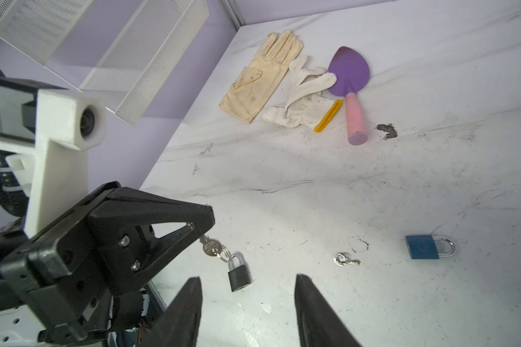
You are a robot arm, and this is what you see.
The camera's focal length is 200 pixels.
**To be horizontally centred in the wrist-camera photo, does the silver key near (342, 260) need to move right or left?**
left

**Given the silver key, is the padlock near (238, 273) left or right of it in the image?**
left

